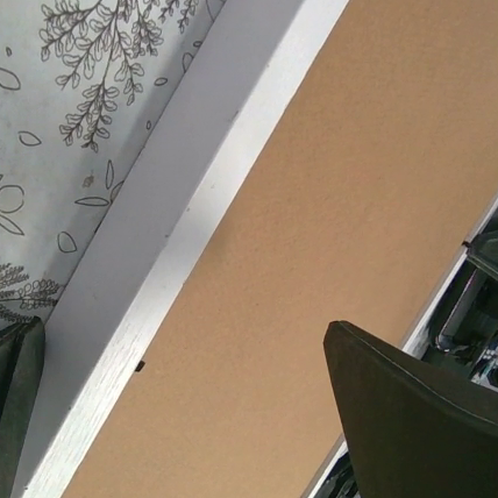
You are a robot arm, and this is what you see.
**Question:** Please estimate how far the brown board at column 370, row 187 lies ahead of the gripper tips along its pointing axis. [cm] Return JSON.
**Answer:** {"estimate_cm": 10.0}

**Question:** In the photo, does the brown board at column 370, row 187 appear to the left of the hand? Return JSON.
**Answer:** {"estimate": false}

